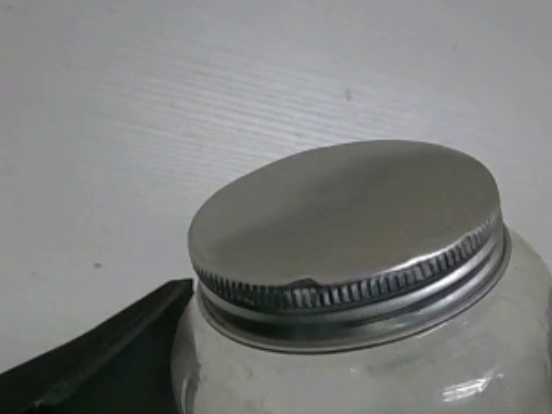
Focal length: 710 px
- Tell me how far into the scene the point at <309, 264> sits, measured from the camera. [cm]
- The point at <309, 264> sits about 10.8 cm away.
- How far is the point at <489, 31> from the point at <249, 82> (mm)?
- About 158 mm.
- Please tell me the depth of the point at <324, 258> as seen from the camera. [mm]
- It's roughly 109 mm from the lens.
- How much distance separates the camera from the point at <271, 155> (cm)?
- I'd say 38.6 cm.
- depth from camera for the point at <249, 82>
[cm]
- About 38.7 cm.
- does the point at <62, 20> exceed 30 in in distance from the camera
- No
